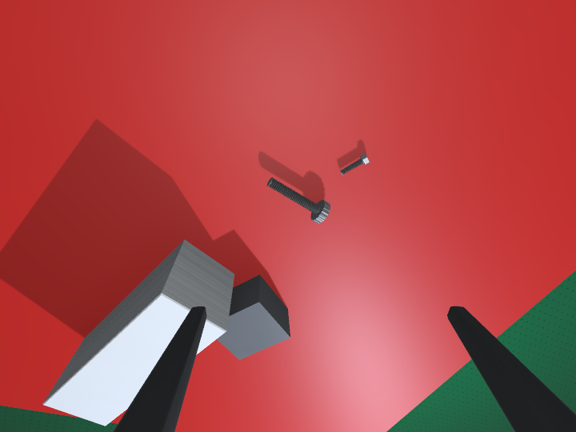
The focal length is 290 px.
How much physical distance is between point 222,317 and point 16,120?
200 mm

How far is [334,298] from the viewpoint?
0.304 metres

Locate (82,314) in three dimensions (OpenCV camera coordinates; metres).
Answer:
(-0.204, 0.098, 0.290)

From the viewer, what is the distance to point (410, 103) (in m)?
0.213

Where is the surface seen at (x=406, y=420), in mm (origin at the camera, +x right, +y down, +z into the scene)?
(897, 1554, 2210)

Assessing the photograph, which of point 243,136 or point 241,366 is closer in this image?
point 243,136

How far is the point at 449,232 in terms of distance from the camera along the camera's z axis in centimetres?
27.2

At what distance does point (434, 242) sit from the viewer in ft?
0.907

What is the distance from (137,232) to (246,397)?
10.55 inches

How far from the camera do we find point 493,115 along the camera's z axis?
0.221 meters

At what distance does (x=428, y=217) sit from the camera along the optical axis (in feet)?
0.860

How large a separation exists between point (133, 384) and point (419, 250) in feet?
0.919

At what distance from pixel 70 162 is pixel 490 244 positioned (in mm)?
371

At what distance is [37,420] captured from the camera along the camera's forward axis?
1.880 meters

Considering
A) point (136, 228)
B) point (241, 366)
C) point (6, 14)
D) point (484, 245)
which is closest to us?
point (6, 14)

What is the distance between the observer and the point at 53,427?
1932 millimetres

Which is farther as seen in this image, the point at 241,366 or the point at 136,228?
the point at 241,366
